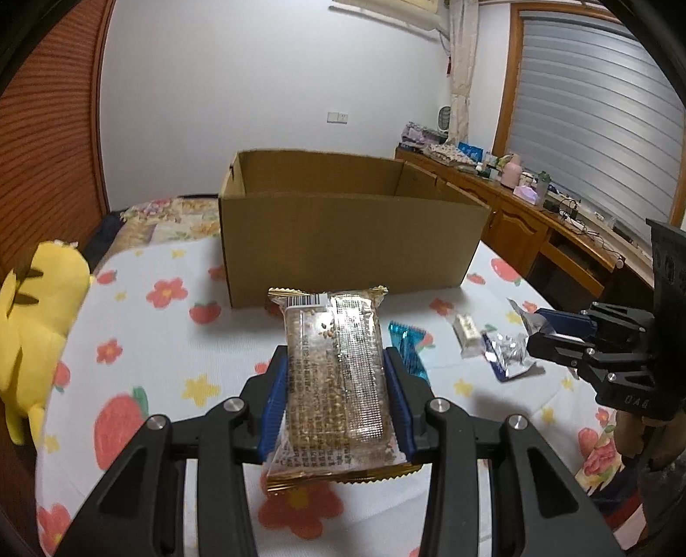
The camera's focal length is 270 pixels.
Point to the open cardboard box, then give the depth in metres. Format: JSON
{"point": [349, 244], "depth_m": 0.255}

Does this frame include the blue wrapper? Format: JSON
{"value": true}

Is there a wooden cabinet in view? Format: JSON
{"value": true}

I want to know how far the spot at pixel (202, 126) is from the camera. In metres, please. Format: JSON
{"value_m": 1.499}

